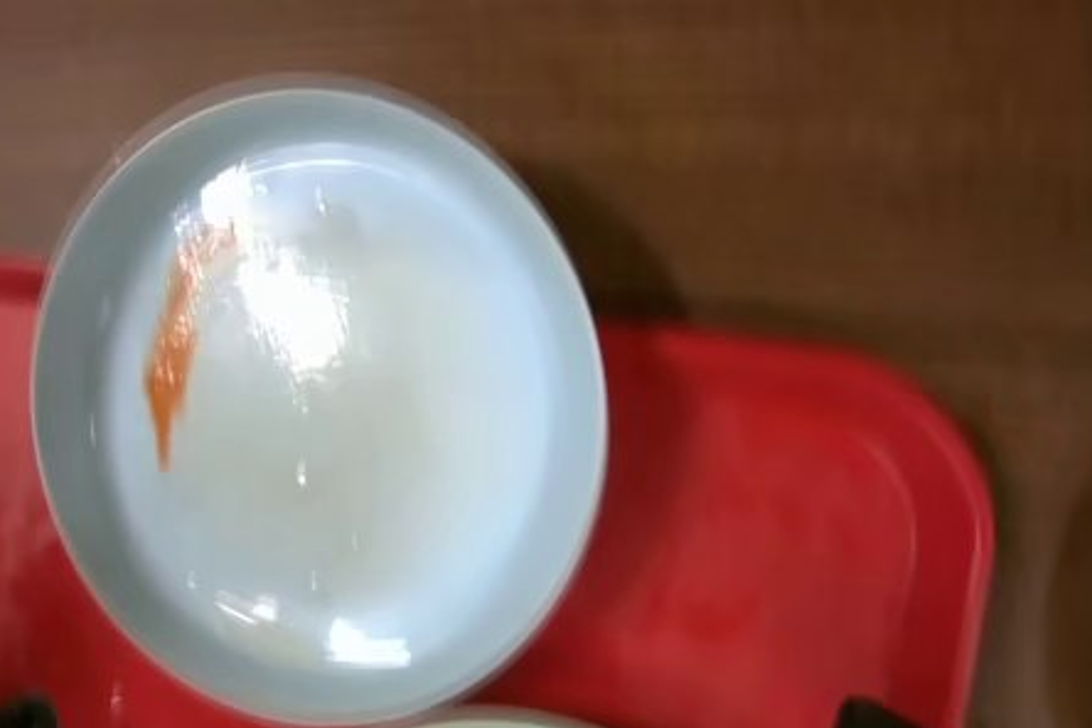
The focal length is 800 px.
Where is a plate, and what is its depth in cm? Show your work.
Position in the image: (328, 527)
Edges: (318, 84), (318, 724)
Size in pixels = 724 - 84 = 640 px
True size ~ 18.9 cm
Depth = focal length * true size / size in pixels = 800 * 18.9 / 640 = 23.6 cm
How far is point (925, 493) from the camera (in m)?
0.209
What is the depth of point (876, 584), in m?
0.217
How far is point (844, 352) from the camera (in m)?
0.223
